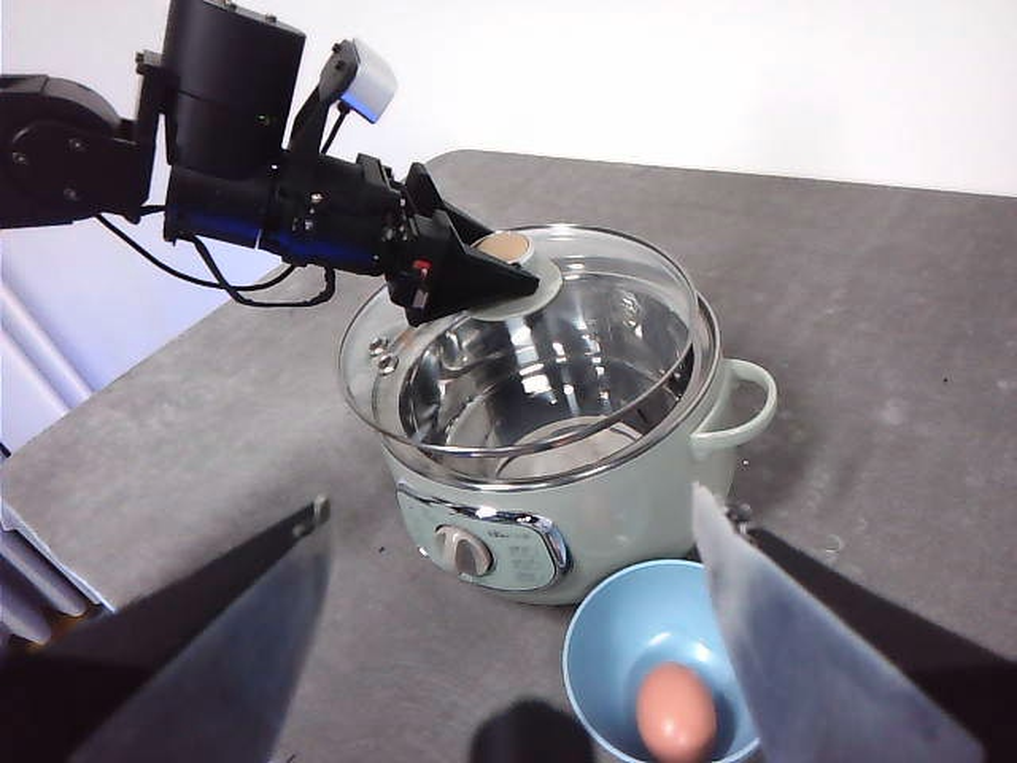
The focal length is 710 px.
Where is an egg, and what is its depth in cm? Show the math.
Location: (679, 712)
Endpoints: (636, 712), (715, 712)
Size in the image = 715 - 636 = 79 px
Actual size ≈ 4.3 cm
Depth = focal length * actual size / size in the image = 710 * 4.3 / 79 = 38.6 cm
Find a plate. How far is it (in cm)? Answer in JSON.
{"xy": [614, 650], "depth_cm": 42.8}
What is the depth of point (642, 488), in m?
0.408
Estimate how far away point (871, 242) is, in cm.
70.2
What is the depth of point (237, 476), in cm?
66.2
